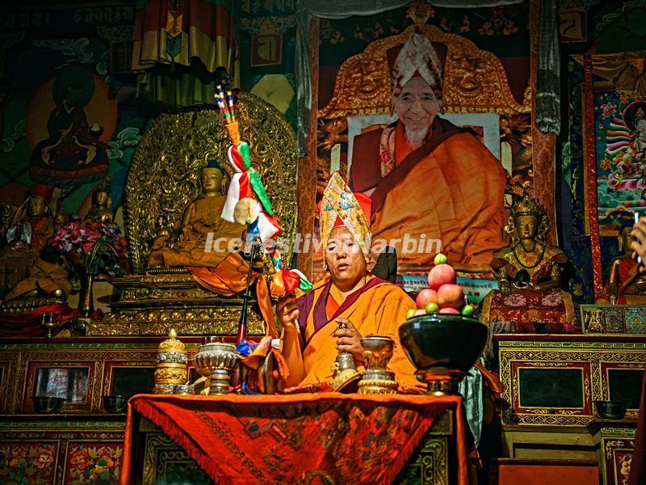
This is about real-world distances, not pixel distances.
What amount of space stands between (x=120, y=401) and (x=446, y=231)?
7.86 feet

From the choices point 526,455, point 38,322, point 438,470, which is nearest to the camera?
point 438,470

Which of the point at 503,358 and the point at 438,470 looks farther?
the point at 503,358

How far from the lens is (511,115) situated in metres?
5.92

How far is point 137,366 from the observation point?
17.0ft

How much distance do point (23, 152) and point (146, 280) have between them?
1.87 metres

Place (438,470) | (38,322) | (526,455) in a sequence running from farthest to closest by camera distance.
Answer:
(38,322), (526,455), (438,470)

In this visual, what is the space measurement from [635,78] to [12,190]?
4.68m

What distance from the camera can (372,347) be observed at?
320 cm

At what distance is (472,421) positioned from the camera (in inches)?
158

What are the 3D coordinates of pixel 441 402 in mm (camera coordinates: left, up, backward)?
(-415, -560, -2967)

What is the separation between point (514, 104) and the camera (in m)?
5.93

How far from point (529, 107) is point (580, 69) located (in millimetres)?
495

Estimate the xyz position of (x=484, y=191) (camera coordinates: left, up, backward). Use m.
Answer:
(-1.11, 0.34, -5.77)

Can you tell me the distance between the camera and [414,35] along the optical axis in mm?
6199

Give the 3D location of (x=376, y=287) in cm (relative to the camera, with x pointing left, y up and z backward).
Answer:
(-26, -22, -412)

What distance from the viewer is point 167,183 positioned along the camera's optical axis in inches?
245

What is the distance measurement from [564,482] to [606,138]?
2.64 metres

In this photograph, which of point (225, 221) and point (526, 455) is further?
point (225, 221)

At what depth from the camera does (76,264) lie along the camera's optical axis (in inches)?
236

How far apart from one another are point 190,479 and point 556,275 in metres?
2.97

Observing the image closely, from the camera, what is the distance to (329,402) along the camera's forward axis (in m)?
3.03

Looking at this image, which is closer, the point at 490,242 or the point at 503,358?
the point at 503,358
